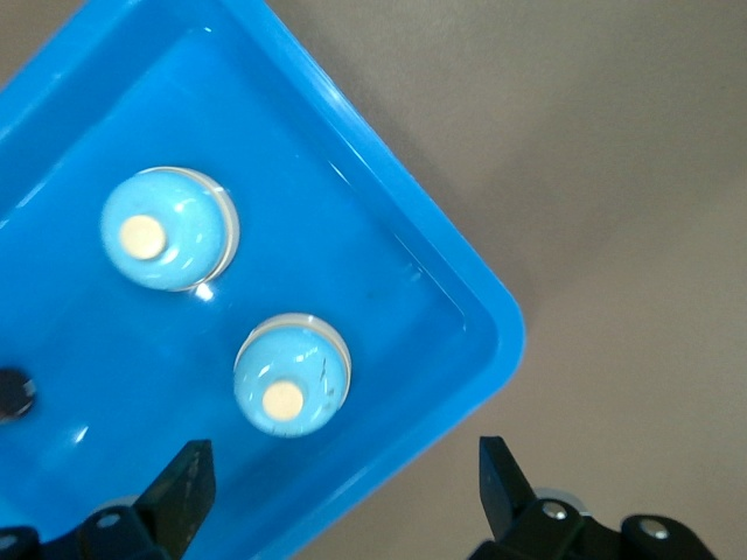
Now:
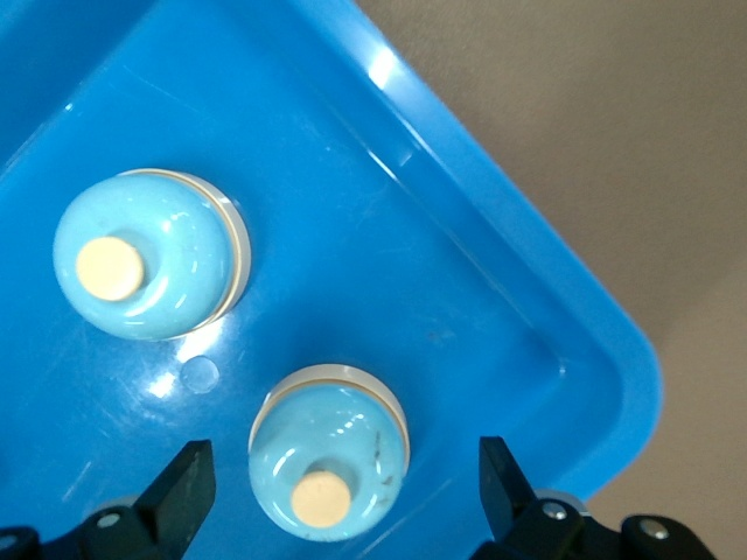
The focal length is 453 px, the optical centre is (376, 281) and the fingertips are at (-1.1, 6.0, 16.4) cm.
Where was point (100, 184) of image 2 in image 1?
[135, 178]
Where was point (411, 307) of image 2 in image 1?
[354, 275]
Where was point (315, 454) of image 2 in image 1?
[281, 372]
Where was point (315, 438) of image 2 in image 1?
[281, 361]
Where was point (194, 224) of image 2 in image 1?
[199, 207]
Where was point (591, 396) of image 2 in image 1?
[478, 341]
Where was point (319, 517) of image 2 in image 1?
[280, 412]
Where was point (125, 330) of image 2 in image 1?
[148, 281]
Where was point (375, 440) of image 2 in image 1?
[322, 364]
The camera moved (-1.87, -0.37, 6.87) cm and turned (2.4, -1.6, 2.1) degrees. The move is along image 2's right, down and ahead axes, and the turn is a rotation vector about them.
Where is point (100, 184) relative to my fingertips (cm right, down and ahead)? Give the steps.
In image 1: (135, 178)
Lens distortion: small
Corrected for the turn = (135, 178) rotated by (-2.4, 1.6, -2.1) degrees = (150, 208)
Parallax in x = 150 - 100 = 50 px
Pixels from centre = 150 - 376 = -226 px
Depth = (focal length * move right - pixels from centre * move ahead) / parallax = (453 * (-1.87) - (-226) * 6.87) / 50 = (-847.11 - (-1552.62)) / 50 = 705.51 / 50 = 14.1 cm
Right of the camera = (x - centre x) * depth / focal length = (100 - 376) * 14.1 / 453 = -8.6 cm
Down from the camera = (y - centre y) * depth / focal length = (184 - 281) * 14.1 / 453 = -3.0 cm
From the fingertips = (right, down, depth) - fingertips = (-8.6, -3.0, 14.1) - (-1.1, 6.0, 16.4) = (-7.5, -9.0, -2.3) cm
Between the fingers? no
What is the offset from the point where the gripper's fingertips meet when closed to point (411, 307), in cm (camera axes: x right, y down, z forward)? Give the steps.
In image 1: (354, 275)
Lens distortion: small
Corrected for the turn = (354, 275) rotated by (-2.4, 1.6, -2.1) degrees = (367, 295)
Parallax in x = 367 - 411 = -44 px
Pixels from centre = 367 - 376 = -9 px
Depth = (focal length * move right - pixels from centre * move ahead) / parallax = (453 * (-1.87) - (-9) * 6.87) / (-44) = (-847.11 - (-61.83)) / (-44) = -785.28 / (-44) = 17.8 cm
Right of the camera = (x - centre x) * depth / focal length = (411 - 376) * 17.8 / 453 = 1.4 cm
Down from the camera = (y - centre y) * depth / focal length = (307 - 281) * 17.8 / 453 = 1.0 cm
From the fingertips = (right, down, depth) - fingertips = (1.4, 1.0, 17.8) - (-1.1, 6.0, 16.4) = (2.5, -5.0, 1.4) cm
Between the fingers? no
